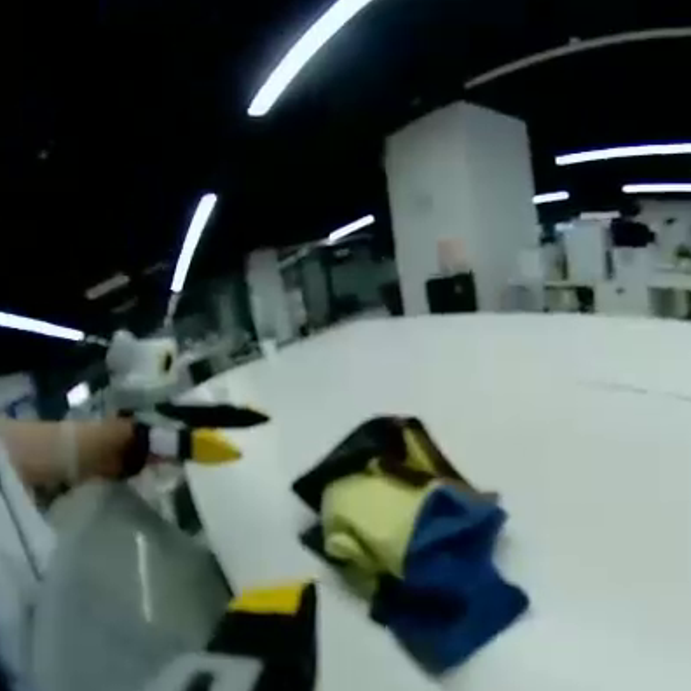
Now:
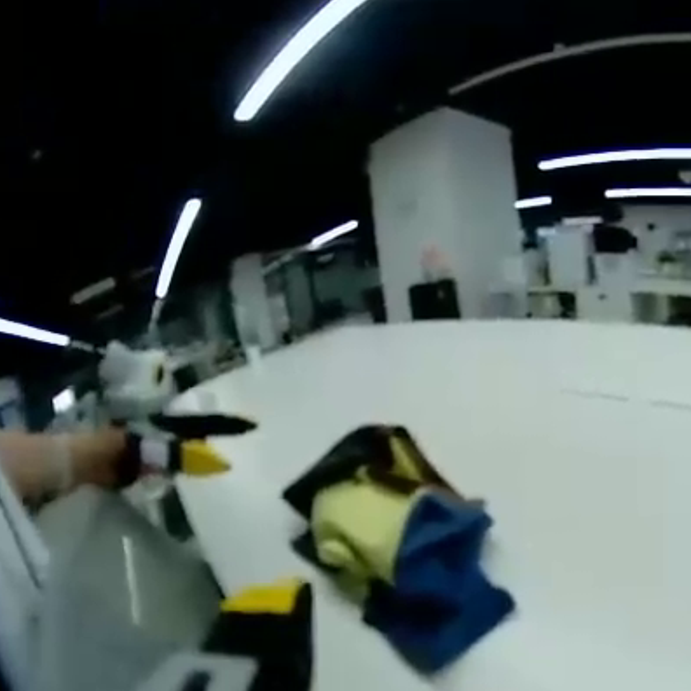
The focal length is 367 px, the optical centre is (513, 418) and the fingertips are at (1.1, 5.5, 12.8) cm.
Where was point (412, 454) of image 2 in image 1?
[426, 446]
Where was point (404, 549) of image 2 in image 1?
[414, 544]
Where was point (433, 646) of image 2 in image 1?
[441, 643]
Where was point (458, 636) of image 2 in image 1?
[467, 633]
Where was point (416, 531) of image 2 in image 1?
[427, 525]
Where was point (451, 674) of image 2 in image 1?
[459, 673]
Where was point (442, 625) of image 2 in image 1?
[451, 621]
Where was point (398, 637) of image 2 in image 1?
[406, 634]
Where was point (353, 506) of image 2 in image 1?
[363, 499]
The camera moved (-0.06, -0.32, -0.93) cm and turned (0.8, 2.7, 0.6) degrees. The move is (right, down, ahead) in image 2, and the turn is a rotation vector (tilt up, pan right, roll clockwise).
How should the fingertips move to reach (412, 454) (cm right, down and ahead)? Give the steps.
Same point in image 1: (426, 446)
Lens distortion: small
Corrected for the turn = (426, 446) rotated by (-0.8, -2.7, -0.6) degrees = (408, 453)
Shift in x = 408 - 412 = -4 px, too small to triangulate
Depth ≈ 34.9 cm
Right of the camera ≈ -9.9 cm
Down from the camera ≈ 3.5 cm
Offset = (right, down, depth) - fingertips = (-9.9, 3.5, 34.9) - (1.1, 5.5, 12.8) = (-11.0, -2.0, 22.1) cm
If I closed now, would that point be between the fingertips? no
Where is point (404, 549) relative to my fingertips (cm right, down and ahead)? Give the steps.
Same point in image 1: (414, 544)
Lens distortion: small
Corrected for the turn = (414, 544) rotated by (-0.8, -2.7, -0.6) degrees = (396, 553)
Shift in x = 396 - 404 = -8 px, too small to triangulate
Depth ≈ 23.3 cm
Right of the camera ≈ -7.6 cm
Down from the camera ≈ 9.0 cm
Offset = (right, down, depth) - fingertips = (-7.6, 9.0, 23.3) - (1.1, 5.5, 12.8) = (-8.7, 3.5, 10.5) cm
If I closed now, would that point be between the fingertips? no
